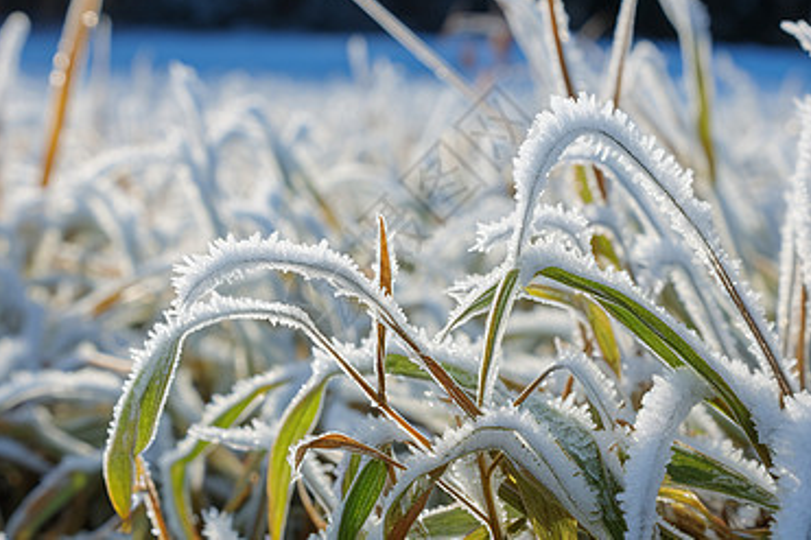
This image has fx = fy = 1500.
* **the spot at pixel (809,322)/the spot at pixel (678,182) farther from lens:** the spot at pixel (809,322)
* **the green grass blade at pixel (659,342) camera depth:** 0.361 metres
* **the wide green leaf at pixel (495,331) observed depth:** 0.345 metres
